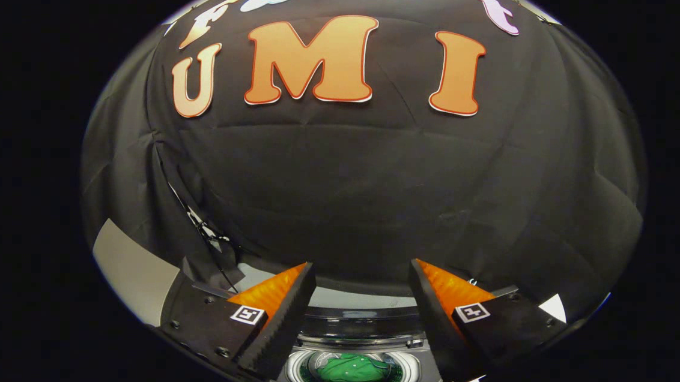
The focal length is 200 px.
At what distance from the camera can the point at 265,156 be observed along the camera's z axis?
614 mm

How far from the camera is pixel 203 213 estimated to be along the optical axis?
0.918 m

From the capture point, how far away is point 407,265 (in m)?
0.795

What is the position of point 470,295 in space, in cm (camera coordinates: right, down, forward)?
(7.3, 7.1, 8.0)

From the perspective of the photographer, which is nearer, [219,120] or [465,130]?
[465,130]

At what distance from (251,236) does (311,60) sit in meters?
0.933

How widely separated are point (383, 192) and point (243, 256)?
3.570ft

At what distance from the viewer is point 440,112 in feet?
1.493

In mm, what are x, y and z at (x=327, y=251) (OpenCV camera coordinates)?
(-59, 305, 830)

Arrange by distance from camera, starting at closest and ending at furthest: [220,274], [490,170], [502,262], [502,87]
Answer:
[502,87] < [490,170] < [502,262] < [220,274]

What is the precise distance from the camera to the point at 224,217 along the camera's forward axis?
924mm

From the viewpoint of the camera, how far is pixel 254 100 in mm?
506

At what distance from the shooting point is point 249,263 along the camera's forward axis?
114.1 cm

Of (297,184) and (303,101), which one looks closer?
(303,101)

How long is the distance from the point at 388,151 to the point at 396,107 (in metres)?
0.148

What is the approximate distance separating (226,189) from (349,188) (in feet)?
1.796

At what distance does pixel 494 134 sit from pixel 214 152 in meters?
0.994

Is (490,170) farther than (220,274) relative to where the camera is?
No

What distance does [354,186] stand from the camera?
0.616 meters

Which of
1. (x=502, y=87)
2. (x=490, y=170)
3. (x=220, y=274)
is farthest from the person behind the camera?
(x=220, y=274)

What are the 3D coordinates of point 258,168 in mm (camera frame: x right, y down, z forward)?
(-290, -88, 649)

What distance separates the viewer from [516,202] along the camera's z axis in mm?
537

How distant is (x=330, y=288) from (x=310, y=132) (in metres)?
0.945
